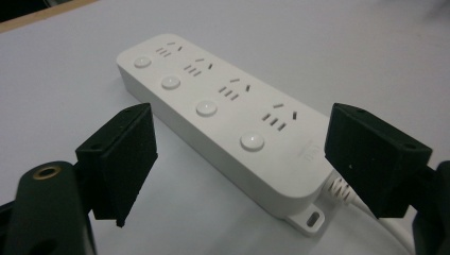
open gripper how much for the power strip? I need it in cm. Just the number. 7.5
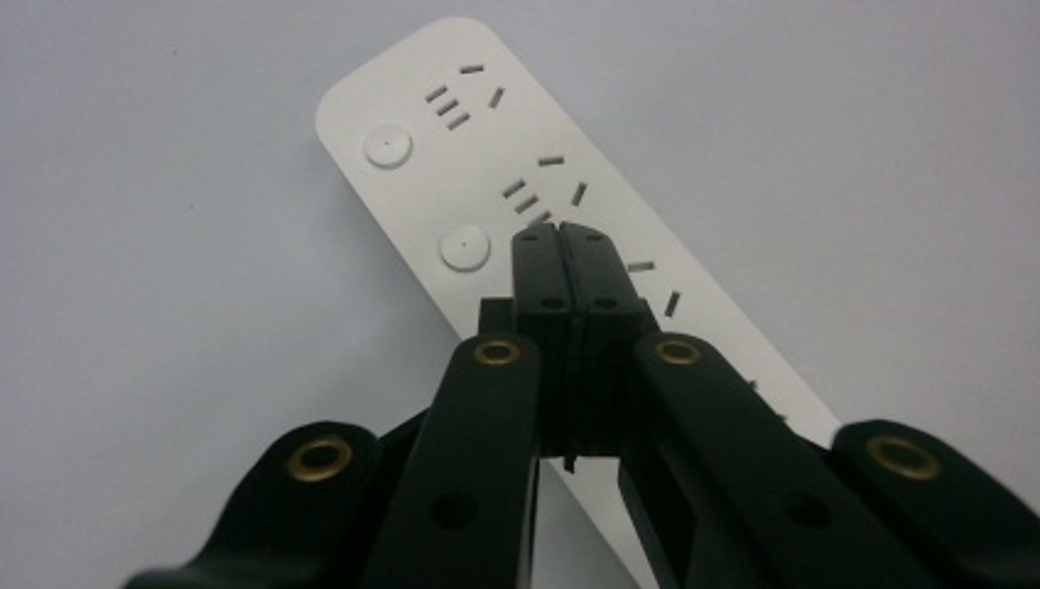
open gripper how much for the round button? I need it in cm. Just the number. 1.3
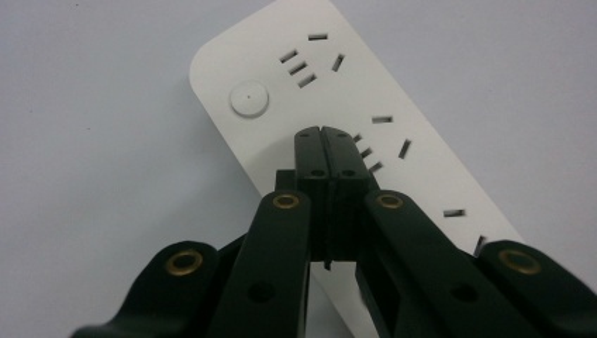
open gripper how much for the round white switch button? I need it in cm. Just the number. 1.4
